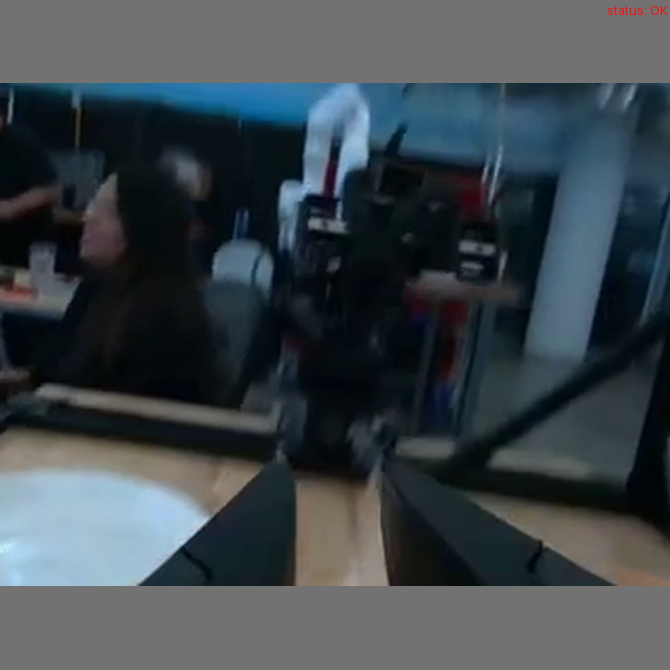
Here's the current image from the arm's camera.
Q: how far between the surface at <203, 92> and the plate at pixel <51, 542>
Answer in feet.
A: Roughly 15.5 ft.
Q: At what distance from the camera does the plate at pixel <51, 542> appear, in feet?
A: Roughly 1.7 ft.
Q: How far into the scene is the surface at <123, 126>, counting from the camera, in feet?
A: Roughly 15.6 ft.
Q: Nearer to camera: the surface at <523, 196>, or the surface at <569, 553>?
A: The surface at <569, 553>.
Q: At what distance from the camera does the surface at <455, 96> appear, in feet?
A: Roughly 16.3 ft.
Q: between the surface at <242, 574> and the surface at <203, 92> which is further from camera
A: The surface at <203, 92>.
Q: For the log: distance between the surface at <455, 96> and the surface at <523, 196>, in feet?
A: Roughly 2.8 ft.
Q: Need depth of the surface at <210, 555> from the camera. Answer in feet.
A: Roughly 0.2 ft.
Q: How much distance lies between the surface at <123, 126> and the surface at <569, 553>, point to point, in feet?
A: Roughly 15.5 ft.
